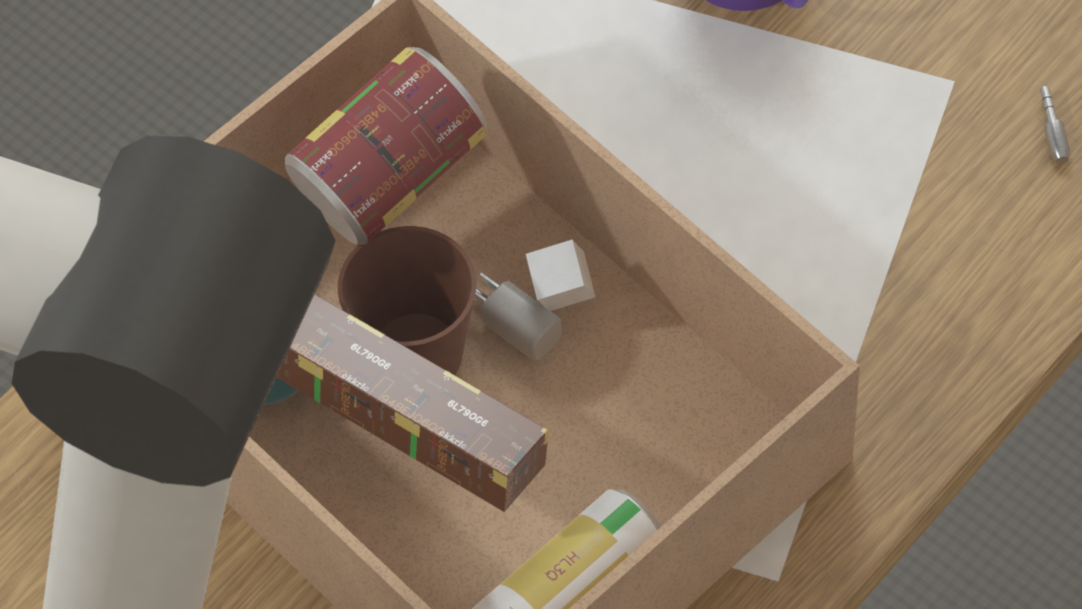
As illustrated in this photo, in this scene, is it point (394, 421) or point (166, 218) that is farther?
point (394, 421)

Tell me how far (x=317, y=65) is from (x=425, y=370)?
230mm

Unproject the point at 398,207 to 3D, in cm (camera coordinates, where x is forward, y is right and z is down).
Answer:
(238.0, -8.8, -6.0)

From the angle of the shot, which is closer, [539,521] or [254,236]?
[254,236]

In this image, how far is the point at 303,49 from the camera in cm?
371.2

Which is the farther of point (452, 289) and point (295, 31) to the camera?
point (295, 31)

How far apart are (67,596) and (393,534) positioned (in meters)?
0.477

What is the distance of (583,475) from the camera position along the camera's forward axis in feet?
7.913

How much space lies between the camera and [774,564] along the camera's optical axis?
238.0 centimetres

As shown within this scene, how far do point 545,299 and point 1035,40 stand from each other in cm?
39.8

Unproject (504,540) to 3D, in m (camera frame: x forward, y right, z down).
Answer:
(2.391, -0.023, 0.147)

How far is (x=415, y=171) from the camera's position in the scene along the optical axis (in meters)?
2.371

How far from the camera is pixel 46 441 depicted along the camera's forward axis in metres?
2.441

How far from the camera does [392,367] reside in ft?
7.647

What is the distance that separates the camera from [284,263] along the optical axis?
168.3 cm

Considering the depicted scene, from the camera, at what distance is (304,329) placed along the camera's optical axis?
92.33 inches

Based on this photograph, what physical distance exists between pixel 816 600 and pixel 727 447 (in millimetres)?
118
